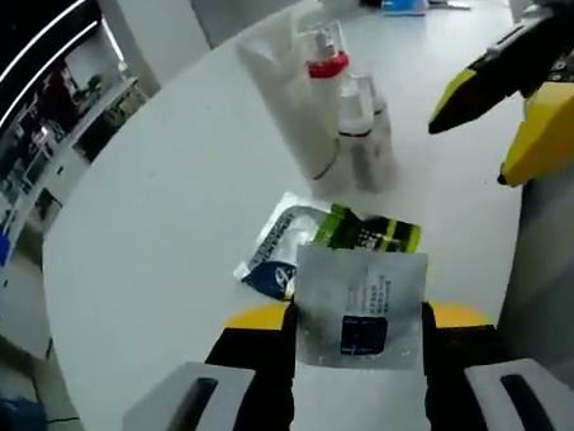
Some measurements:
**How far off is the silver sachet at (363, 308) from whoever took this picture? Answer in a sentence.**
The camera sees the silver sachet at (363, 308) at a depth of 118 mm.

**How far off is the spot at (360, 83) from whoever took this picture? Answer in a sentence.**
The camera sees the spot at (360, 83) at a depth of 190 mm.

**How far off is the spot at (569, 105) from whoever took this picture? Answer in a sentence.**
The camera sees the spot at (569, 105) at a depth of 45 mm.

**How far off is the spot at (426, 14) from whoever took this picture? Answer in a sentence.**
The camera sees the spot at (426, 14) at a depth of 549 mm.

